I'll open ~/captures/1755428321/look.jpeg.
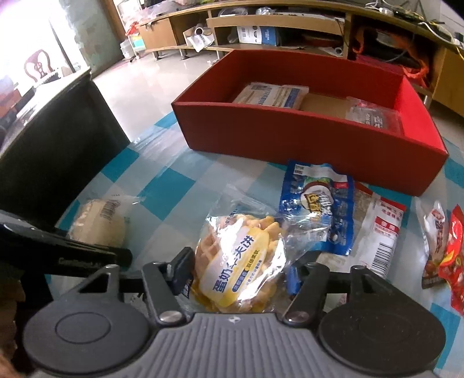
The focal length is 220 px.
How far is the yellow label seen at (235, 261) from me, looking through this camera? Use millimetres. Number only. 116
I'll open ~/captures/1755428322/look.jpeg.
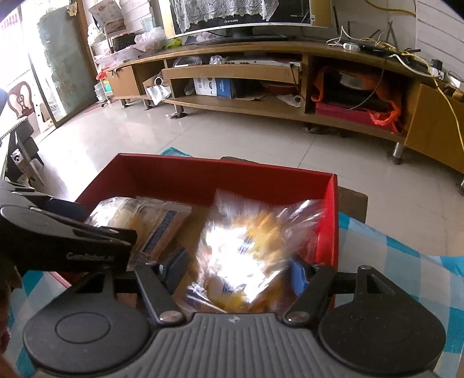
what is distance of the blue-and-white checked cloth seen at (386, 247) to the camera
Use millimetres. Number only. 206
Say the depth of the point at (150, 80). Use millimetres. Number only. 1114
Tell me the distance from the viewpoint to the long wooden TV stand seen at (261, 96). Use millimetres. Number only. 890
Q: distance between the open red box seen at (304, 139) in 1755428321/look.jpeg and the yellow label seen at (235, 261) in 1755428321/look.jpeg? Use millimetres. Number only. 129
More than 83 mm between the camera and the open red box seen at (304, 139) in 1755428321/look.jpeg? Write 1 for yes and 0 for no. 1
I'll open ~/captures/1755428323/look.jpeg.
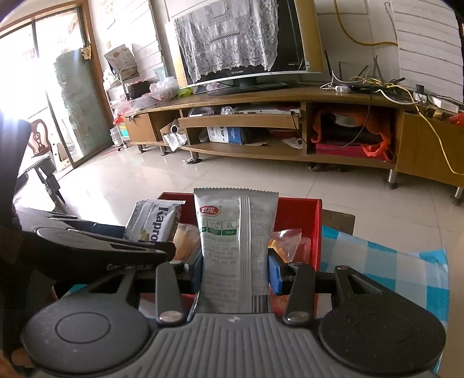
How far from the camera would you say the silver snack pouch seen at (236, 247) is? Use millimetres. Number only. 131
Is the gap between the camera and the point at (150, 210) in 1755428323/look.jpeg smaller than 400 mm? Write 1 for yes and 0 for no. 1
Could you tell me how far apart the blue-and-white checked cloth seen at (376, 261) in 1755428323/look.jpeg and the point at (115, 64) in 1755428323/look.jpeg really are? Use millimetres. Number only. 2152
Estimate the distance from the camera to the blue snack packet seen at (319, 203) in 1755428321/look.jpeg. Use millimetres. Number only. 171
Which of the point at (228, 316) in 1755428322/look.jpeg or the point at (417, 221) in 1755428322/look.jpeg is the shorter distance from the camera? point at (228, 316) in 1755428322/look.jpeg
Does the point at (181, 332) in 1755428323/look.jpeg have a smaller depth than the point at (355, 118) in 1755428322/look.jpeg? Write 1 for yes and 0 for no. 1
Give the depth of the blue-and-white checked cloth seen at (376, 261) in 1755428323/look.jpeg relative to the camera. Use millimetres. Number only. 265
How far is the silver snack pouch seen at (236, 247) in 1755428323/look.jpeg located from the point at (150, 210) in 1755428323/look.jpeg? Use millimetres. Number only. 124
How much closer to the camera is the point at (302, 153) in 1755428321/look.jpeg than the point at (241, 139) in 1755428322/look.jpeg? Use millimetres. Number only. 691
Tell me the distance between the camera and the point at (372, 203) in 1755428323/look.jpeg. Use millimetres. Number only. 738
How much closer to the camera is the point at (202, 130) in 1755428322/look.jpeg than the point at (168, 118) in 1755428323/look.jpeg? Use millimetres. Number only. 490
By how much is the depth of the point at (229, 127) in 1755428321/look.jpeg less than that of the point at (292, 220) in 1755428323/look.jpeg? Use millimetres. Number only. 125
